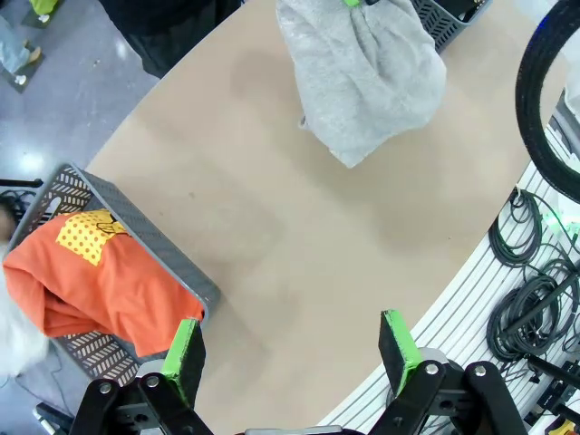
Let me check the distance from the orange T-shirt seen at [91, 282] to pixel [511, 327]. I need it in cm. About 81.1 centimetres apart.
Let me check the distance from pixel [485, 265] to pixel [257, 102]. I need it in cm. About 58.4 centimetres apart.
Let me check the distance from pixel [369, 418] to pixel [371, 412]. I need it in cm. About 1.5 centimetres apart.
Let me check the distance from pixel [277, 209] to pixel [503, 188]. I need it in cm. About 40.5 centimetres apart.
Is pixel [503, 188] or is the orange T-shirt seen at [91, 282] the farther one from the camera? pixel [503, 188]
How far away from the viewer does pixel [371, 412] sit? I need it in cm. 62.0 centimetres, roughly.
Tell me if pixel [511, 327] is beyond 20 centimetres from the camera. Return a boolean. true
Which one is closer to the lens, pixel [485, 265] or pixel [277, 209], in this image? The nearer one is pixel [277, 209].
